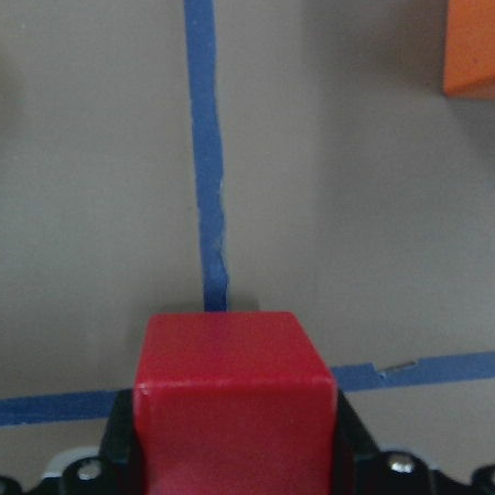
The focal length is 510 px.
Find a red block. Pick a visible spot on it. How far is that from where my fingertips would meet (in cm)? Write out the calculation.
Where the fingertips would meet: pixel (226, 416), depth ≈ 16.0 cm
Red block: pixel (235, 391), depth ≈ 12.5 cm
Forward = object depth − fingertip depth = 12.5 − 16.0 = -3.5 cm
Right of the fingertips ≈ 0.0 cm
Down from the fingertips ≈ -1.9 cm
Total distance = √(forward² + right² + down²) = √((-3.5)² + 0.0² + (-1.9)²) = 4.0 cm
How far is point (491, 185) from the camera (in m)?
0.18
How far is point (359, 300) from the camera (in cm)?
18.0
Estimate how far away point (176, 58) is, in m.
0.17
